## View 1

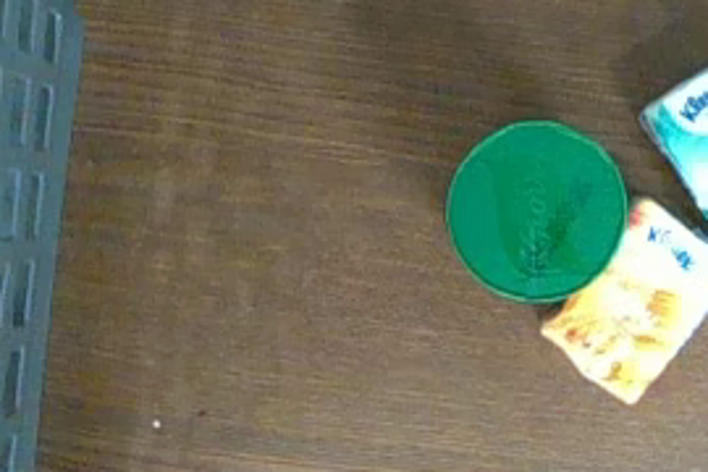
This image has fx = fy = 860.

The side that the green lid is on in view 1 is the right.
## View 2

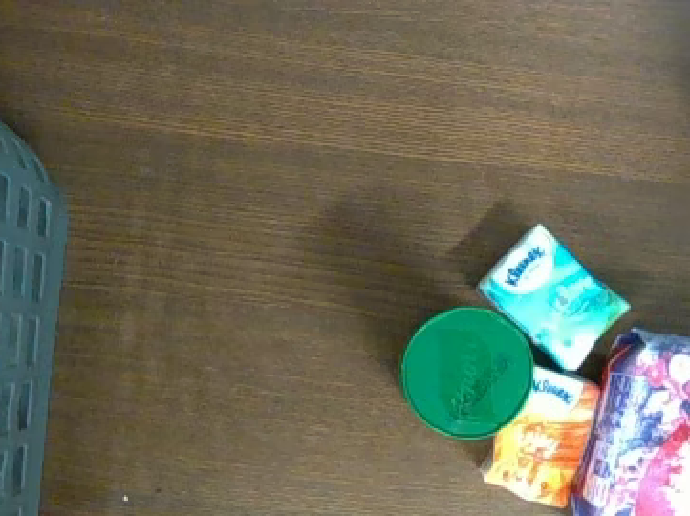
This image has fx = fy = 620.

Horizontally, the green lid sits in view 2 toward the right.
